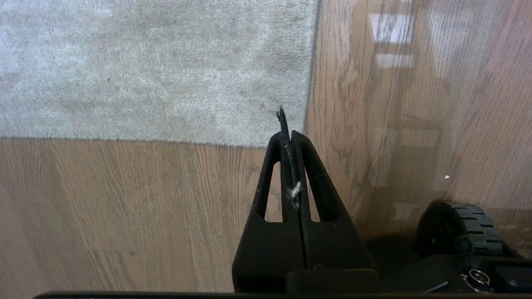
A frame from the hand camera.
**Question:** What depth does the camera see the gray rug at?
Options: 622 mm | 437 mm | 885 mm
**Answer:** 437 mm

